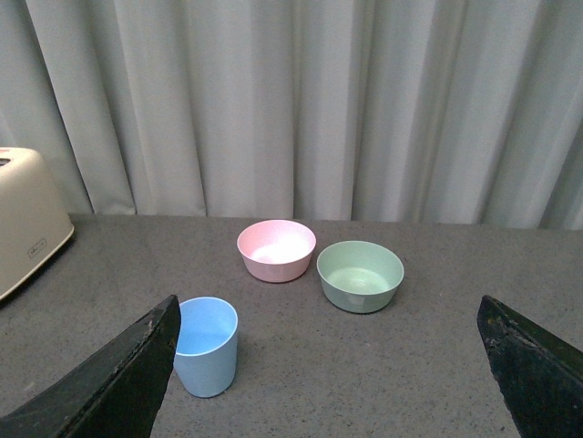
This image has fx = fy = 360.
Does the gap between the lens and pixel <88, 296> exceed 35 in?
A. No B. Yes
A. No
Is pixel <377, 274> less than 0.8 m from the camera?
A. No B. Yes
B. Yes
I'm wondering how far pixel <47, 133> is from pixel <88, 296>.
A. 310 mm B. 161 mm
A. 310 mm
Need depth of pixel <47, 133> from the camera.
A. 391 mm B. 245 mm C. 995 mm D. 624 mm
D. 624 mm
